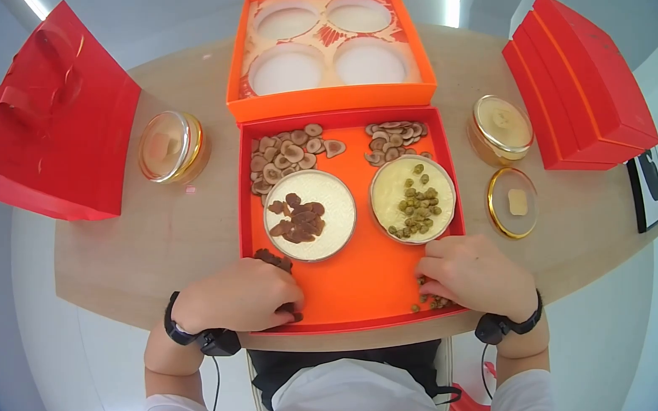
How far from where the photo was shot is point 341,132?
1.244 feet

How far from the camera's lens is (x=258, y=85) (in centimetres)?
36.7

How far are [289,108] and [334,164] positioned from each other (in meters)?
0.104

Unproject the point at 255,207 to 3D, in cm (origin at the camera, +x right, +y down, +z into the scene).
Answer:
(-10.7, 0.3, 36.6)

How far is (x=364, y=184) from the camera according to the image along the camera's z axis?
0.367m

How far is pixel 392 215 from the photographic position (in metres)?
0.323

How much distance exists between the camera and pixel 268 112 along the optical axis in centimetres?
34.5

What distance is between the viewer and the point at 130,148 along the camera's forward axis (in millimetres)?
405

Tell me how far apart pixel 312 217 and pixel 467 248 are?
187 millimetres

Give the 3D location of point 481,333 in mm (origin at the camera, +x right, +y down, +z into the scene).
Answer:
(185, 159, 248)

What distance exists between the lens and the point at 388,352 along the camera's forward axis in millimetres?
447

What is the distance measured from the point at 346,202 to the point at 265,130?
0.163 m

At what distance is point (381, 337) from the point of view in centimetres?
31.8

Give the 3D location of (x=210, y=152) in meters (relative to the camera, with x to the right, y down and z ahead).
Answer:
(-0.195, -0.084, 0.387)

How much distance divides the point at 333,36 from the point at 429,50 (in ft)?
0.655

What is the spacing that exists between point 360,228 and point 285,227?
4.18 inches

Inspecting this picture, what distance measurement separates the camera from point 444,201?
1.053 feet
